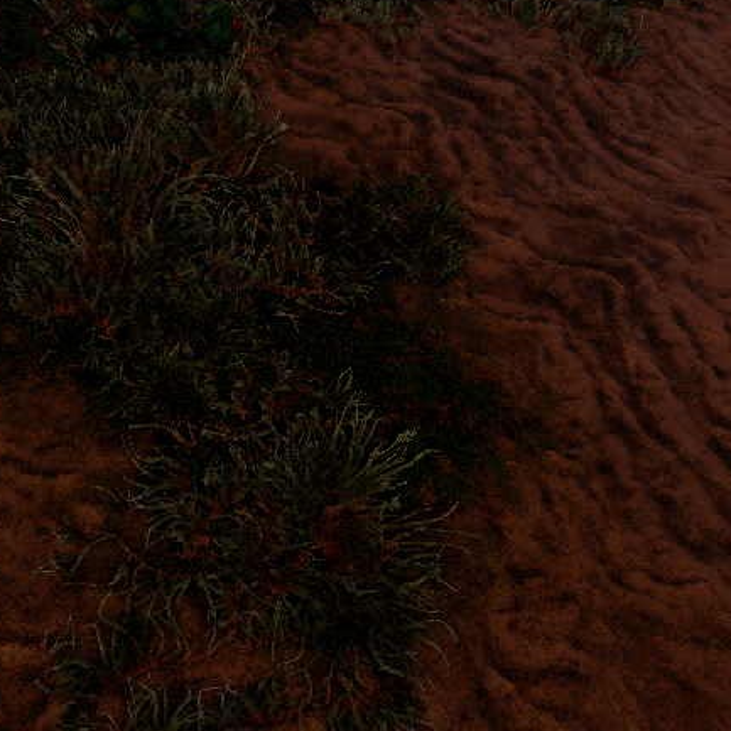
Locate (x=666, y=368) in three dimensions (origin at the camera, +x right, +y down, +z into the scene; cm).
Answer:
(123, 2, 244)

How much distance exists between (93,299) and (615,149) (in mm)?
3076

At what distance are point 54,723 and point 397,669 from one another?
2.76 feet

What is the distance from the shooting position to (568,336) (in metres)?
2.40

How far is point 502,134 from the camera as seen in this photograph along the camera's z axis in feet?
10.7

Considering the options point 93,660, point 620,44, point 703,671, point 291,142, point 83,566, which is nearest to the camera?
point 93,660

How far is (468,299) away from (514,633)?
51.1 inches

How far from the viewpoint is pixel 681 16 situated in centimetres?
500

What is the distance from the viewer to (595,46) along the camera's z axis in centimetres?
402

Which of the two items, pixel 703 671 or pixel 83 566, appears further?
pixel 703 671

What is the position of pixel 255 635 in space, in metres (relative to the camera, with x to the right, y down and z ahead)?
(-0.30, 0.73, 1.41)

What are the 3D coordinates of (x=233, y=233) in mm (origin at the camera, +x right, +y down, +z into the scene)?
(-552, -539, 2188)

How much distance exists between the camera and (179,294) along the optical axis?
191 cm

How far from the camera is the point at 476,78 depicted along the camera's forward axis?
3.60 metres

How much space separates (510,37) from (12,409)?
4.10 metres

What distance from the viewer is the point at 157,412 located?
5.61ft

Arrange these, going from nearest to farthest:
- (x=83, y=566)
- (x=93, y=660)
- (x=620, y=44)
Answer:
(x=93, y=660) < (x=83, y=566) < (x=620, y=44)

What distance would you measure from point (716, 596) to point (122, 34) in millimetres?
3586

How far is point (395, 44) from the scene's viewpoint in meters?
3.64

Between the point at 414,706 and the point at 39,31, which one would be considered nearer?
the point at 414,706

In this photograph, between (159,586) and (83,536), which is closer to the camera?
(159,586)

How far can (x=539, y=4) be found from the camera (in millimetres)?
4343

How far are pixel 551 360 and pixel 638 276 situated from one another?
79 centimetres
